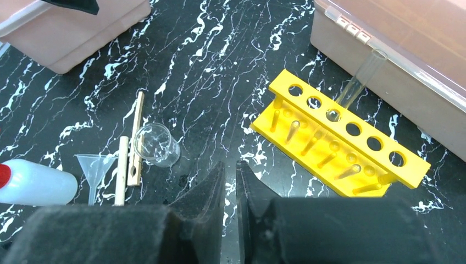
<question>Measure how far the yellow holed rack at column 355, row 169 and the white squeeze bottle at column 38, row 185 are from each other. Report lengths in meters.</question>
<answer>~0.431 m</answer>
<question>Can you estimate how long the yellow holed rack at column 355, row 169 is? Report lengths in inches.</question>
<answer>~8.7 in</answer>
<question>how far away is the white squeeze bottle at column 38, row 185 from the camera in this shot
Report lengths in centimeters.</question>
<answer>~32.7 cm</answer>
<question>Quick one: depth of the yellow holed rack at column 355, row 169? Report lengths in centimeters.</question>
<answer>~30.8 cm</answer>
